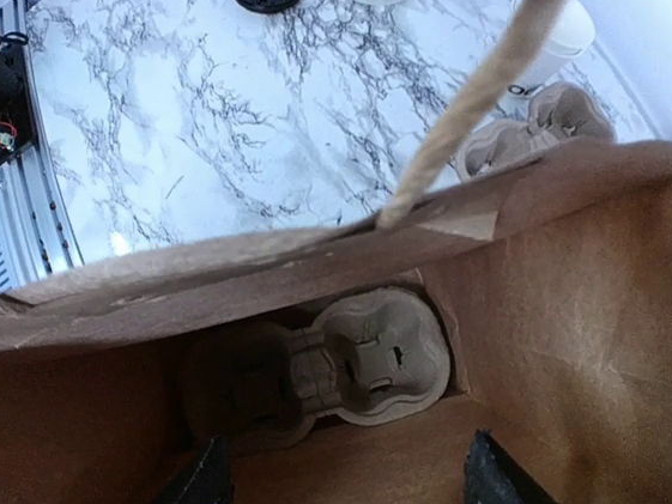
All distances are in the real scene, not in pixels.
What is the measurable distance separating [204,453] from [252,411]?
25.6 centimetres

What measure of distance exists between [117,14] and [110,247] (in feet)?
1.04

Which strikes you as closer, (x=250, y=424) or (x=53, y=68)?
(x=250, y=424)

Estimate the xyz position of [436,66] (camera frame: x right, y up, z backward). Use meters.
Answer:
(0.115, 0.213, -0.434)

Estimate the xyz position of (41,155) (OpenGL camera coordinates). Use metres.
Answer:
(-0.342, 0.112, -0.387)

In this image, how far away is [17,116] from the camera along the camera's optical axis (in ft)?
1.26

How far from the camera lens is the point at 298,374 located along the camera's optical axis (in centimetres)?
33.1

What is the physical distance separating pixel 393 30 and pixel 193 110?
0.817 ft

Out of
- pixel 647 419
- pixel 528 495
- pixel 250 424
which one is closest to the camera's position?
pixel 528 495

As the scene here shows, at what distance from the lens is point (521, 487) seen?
66 mm

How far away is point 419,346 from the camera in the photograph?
327mm

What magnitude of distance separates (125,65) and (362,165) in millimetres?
309

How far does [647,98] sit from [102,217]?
0.72 m

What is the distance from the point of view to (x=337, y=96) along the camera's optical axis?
16.45 inches

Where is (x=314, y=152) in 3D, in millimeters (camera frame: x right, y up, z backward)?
(-22, 99, -404)

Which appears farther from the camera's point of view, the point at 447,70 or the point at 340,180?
the point at 447,70

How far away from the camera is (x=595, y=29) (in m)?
0.47

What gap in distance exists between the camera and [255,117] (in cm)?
40.7

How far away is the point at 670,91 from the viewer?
0.41m

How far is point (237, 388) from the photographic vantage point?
32.6cm

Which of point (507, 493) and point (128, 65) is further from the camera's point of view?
point (128, 65)

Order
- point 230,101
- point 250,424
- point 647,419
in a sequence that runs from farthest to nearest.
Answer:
point 230,101 → point 250,424 → point 647,419

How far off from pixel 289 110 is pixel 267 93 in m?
0.03
